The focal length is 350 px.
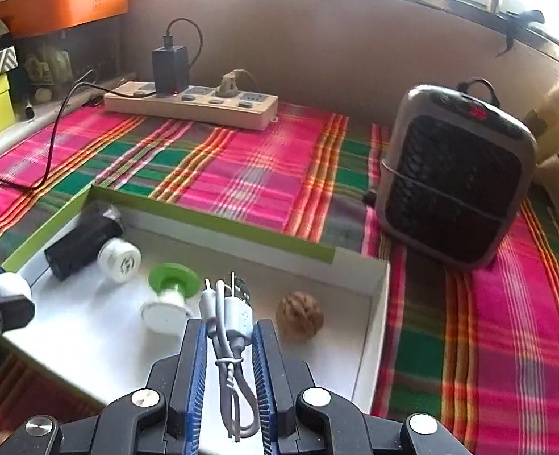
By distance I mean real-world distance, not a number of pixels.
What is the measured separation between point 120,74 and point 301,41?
38.4cm

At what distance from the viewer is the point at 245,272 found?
9.77 inches

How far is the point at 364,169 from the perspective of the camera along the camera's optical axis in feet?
1.276

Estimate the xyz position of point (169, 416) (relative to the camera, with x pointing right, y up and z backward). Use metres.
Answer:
(-0.025, -0.044, -0.071)

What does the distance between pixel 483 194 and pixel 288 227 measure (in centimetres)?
16.1

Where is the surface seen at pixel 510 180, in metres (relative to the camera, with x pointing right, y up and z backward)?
(0.168, 0.035, -0.210)

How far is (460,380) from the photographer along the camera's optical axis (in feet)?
0.650

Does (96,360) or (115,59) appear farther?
(115,59)

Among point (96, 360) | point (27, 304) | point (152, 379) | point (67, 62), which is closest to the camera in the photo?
point (152, 379)

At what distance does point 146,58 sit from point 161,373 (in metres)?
0.685

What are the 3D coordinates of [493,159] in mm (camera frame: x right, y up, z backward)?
(154, 49, -212)

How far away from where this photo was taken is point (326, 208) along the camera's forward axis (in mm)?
320

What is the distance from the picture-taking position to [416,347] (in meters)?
0.216

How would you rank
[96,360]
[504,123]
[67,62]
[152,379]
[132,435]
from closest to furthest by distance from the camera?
[132,435] → [152,379] → [96,360] → [504,123] → [67,62]

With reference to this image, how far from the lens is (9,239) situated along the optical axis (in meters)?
0.247

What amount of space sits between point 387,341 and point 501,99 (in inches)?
17.51

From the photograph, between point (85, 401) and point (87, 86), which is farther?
point (87, 86)

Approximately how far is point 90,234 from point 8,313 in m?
0.108

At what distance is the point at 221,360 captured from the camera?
0.356ft

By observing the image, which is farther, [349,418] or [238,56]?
[238,56]

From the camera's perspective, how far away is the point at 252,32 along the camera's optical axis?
0.527m

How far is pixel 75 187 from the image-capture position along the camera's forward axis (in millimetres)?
311
